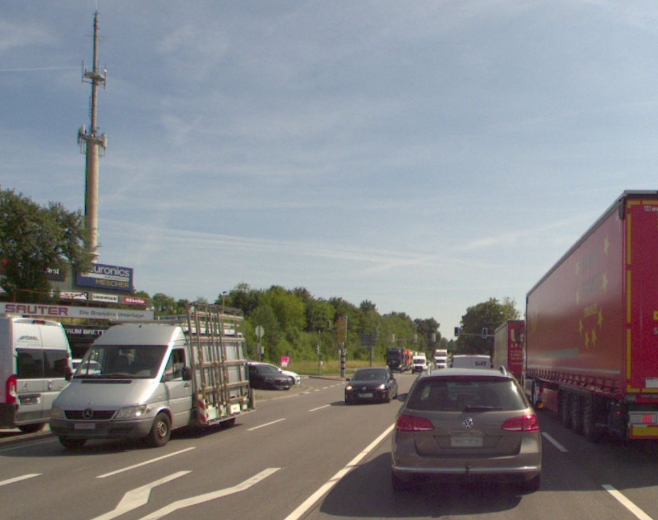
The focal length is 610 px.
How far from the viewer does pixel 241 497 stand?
23.6 ft

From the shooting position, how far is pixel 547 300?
16.1 meters

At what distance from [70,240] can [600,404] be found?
6560 centimetres

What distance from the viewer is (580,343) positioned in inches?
440

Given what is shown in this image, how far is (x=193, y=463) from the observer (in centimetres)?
1020

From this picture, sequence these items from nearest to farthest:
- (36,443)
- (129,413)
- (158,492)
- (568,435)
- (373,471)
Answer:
(158,492) < (373,471) < (568,435) < (129,413) < (36,443)

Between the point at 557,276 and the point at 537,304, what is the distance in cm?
452

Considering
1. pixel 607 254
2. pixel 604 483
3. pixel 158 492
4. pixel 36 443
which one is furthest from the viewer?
pixel 36 443

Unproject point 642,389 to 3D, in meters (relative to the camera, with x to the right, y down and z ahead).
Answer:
(4.46, 1.77, 7.86)

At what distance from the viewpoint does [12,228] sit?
203 ft

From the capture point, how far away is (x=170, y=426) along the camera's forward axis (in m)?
13.0

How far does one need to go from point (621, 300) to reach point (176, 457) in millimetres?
7912

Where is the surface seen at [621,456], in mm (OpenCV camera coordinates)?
(4360, 2859, 8199)

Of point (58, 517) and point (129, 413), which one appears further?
point (129, 413)

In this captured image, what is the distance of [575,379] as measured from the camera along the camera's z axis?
38.6 ft

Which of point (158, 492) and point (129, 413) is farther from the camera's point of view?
point (129, 413)

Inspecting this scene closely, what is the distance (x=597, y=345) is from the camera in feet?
31.6

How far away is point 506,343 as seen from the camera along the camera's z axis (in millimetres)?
32054

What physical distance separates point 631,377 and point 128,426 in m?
9.41

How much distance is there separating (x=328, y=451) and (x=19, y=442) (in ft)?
23.5

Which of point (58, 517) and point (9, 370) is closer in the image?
point (58, 517)

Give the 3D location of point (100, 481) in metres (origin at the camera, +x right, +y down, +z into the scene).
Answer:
(-3.09, 3.11, 9.14)

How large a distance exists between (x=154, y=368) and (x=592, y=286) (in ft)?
32.1
